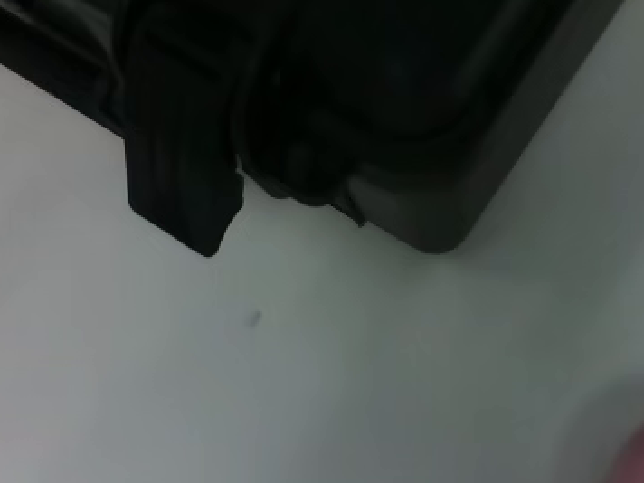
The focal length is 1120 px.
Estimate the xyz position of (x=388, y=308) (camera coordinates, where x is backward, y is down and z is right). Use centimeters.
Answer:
(-30.6, 1.8, 1.8)

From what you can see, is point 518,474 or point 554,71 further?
point 518,474

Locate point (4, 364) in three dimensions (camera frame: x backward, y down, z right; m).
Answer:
(-0.319, 0.035, -0.091)

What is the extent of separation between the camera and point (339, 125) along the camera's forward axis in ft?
0.705

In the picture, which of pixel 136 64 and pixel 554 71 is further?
pixel 554 71

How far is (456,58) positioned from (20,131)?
0.172 metres

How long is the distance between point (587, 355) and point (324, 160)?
116mm

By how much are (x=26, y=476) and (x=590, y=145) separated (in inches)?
7.09

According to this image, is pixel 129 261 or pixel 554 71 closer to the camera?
pixel 554 71

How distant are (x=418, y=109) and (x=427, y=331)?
111mm

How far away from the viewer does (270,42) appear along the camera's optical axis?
7.97 inches

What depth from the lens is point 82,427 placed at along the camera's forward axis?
1.021ft

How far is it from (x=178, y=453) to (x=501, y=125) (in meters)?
0.140

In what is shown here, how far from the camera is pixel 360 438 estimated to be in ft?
0.991

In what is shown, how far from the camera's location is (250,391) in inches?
12.08

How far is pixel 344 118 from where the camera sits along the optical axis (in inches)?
8.39

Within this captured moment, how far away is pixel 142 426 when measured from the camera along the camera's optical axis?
0.309 m

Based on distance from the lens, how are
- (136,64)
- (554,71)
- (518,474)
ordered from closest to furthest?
(136,64)
(554,71)
(518,474)

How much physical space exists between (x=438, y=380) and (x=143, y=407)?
8.2 centimetres

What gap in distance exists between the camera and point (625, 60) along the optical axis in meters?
0.311

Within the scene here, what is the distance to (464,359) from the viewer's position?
0.994 ft

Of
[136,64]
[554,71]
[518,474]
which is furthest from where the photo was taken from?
[518,474]

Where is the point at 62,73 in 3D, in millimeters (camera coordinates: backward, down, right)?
(-317, -48, -73)
